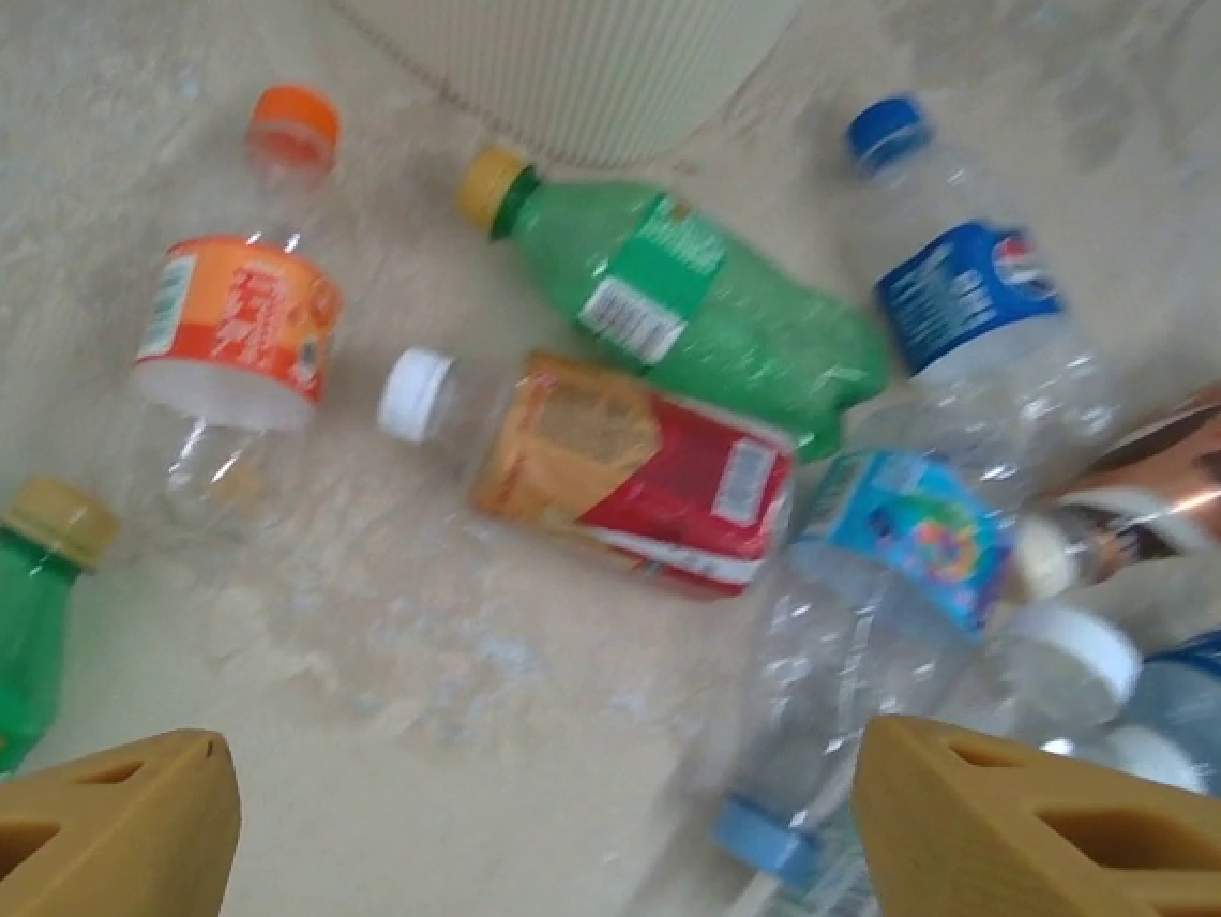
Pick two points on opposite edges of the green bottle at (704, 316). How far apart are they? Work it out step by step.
Physical size ≈ 15.4 cm
Edges: (471, 169), (846, 406)
Size in pixels = √((846 - 471)² + (406 - 169)²) = 444 px
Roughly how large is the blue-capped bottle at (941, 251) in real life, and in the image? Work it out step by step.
Physical size ≈ 15.8 cm
Edges: (863, 112), (1056, 456)
Size in pixels = √((1056 - 863)² + (456 - 112)²) = 394 px
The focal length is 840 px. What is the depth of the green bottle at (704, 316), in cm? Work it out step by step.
Distance = focal length × physical size / size in pixels = 840 × 15.4 / 444 = 29.1 cm
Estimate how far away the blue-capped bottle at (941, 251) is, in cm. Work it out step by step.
Distance = focal length × physical size / size in pixels = 840 × 15.8 / 394 = 33.7 cm
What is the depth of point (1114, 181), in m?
0.39
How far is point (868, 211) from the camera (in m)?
0.34
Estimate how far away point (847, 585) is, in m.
0.27
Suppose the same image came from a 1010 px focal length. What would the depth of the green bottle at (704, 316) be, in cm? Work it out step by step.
Distance = focal length × physical size / size in pixels = 1010 × 15.4 / 444 = 35.0 cm
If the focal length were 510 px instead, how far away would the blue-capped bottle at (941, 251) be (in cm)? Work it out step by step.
Distance = focal length × physical size / size in pixels = 510 × 15.8 / 394 = 20.5 cm
